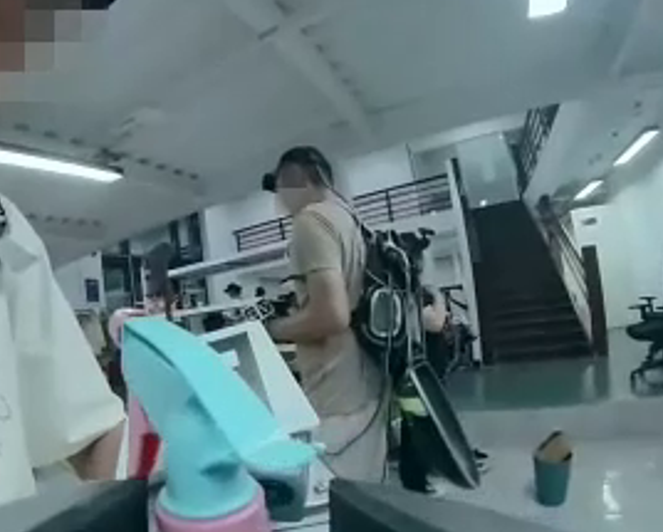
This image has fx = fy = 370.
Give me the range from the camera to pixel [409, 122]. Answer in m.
approx. 3.34 m

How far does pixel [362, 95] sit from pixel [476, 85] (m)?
approx. 0.97 m

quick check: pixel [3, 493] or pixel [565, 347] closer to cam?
pixel [3, 493]

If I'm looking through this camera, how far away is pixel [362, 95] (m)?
approx. 3.02 m

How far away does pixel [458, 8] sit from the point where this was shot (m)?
approx. 2.13 m

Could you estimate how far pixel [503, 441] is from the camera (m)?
approx. 2.89 m

